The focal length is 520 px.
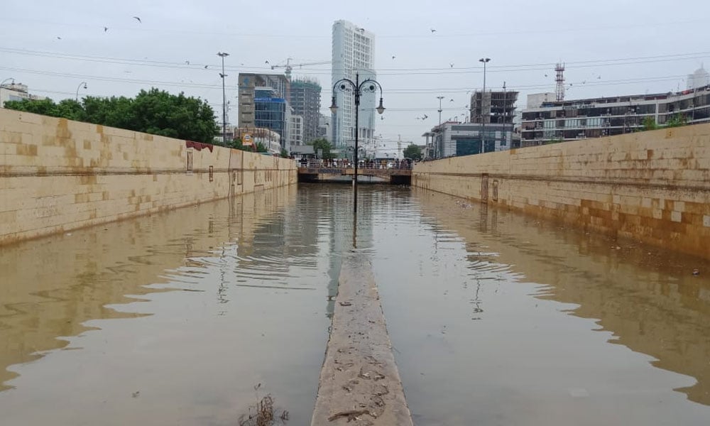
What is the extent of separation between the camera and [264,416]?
3617mm

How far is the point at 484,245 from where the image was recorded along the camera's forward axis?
12.8 metres

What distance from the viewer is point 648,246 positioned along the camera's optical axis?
1192cm

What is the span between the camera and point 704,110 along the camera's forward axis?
243 ft

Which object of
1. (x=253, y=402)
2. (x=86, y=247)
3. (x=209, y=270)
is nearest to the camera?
(x=253, y=402)

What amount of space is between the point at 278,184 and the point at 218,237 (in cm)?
3647

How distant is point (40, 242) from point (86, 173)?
3.08 meters

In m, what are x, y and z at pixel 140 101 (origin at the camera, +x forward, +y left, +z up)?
(45.94, 18.92, 9.79)

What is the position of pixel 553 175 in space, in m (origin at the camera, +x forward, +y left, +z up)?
(18.56, -7.06, 1.33)

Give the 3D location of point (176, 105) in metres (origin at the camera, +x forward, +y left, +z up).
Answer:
(48.12, 16.48, 9.93)

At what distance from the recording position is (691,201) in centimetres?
1038

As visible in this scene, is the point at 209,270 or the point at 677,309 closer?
the point at 677,309

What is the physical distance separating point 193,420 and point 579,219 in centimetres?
1488

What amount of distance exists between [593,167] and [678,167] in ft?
13.9

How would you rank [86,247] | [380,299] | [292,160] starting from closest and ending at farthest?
1. [380,299]
2. [86,247]
3. [292,160]

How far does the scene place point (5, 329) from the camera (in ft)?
17.7

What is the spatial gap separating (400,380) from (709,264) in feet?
26.9

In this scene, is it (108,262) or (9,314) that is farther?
(108,262)

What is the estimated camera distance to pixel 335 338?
495cm

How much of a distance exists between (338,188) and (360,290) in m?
47.1

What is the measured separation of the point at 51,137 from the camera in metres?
12.0

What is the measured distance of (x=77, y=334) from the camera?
5430 millimetres
